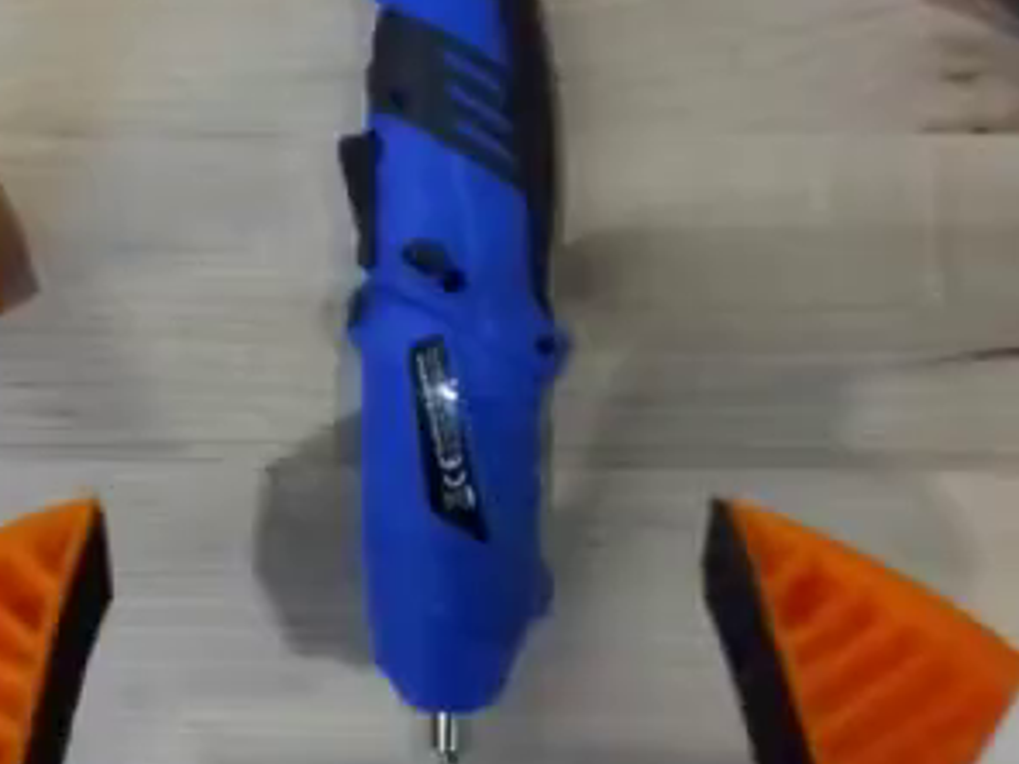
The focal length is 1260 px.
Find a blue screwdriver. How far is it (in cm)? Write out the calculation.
Location: (463, 342)
Opposite edges: (359, 355), (565, 344)
Apparent span = sqrt((565 - 359)^2 + (355 - 344)^2) = 206 px
Physical span: about 5.3 cm
Depth = focal length * physical span / apparent span = 1260 * 5.3 / 206 = 32.4 cm
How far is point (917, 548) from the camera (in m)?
0.349
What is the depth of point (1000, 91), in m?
0.337
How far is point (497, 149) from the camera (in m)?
0.311
